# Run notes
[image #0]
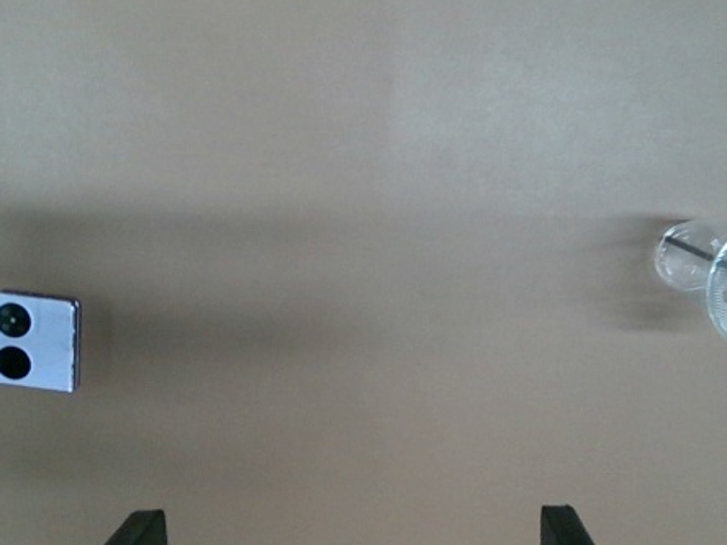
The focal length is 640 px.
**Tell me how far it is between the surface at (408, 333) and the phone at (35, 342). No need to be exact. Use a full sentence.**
Going straight from the surface at (408, 333) to the phone at (35, 342) covers 330 millimeters.

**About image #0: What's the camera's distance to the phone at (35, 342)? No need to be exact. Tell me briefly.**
The camera depth at the phone at (35, 342) is 572 millimeters.

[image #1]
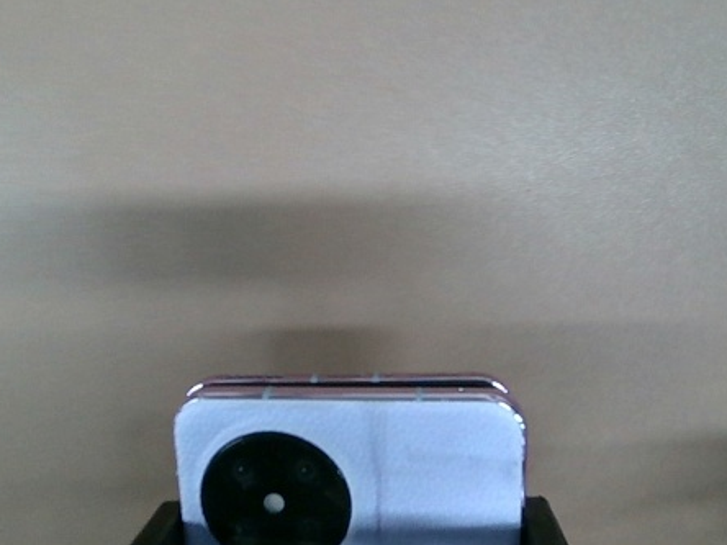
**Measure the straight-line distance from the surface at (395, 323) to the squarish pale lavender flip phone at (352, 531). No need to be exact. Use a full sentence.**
The Euclidean distance from the surface at (395, 323) to the squarish pale lavender flip phone at (352, 531) measures 102 millimeters.

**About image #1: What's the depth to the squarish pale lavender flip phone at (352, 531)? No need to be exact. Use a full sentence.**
Relative to the camera, the squarish pale lavender flip phone at (352, 531) sits at a depth of 130 millimeters.

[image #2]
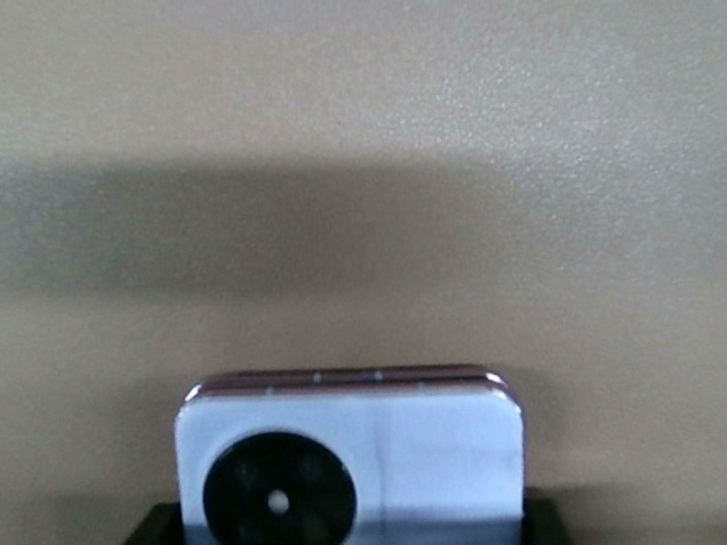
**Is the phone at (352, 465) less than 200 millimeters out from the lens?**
Yes

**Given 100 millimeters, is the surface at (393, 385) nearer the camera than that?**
No

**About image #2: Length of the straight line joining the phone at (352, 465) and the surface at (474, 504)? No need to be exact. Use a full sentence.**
A string stretched from the phone at (352, 465) to the surface at (474, 504) would measure 26 millimeters.

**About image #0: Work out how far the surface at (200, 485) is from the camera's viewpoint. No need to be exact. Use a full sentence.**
The distance from the camera to the surface at (200, 485) comes out to 605 millimeters.

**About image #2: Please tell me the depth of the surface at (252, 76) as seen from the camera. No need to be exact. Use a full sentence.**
From where the picture was taken, the surface at (252, 76) is about 136 millimeters away.

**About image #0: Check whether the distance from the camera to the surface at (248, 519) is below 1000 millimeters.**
Yes

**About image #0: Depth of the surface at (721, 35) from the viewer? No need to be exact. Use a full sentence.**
The photo places the surface at (721, 35) at a depth of 500 millimeters.

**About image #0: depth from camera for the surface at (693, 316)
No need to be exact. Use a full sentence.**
The distance between the lens and the surface at (693, 316) is 541 millimeters.

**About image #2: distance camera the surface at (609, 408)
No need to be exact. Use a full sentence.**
The camera is separated from the surface at (609, 408) by 141 millimeters.

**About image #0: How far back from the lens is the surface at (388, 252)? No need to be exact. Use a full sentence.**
The surface at (388, 252) appears at a camera distance of 552 millimeters.

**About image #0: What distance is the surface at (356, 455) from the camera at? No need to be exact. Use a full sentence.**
The surface at (356, 455) appears at a camera distance of 588 millimeters.

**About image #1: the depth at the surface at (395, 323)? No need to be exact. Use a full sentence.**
Measured from the camera, the surface at (395, 323) is 225 millimeters away.

